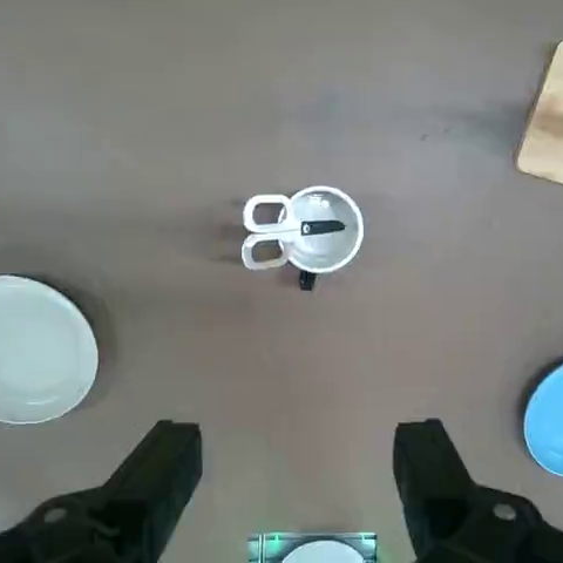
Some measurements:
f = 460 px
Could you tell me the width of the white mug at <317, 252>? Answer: around 3.6 inches
